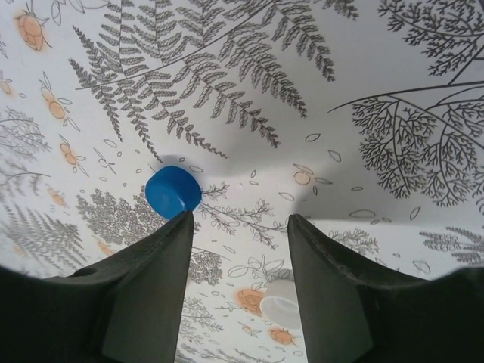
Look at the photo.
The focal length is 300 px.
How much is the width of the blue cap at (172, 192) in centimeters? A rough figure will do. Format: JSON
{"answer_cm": 3}
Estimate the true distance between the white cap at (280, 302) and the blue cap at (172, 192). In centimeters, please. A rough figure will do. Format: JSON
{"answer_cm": 10}
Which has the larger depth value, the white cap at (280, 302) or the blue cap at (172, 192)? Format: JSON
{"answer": "white cap"}
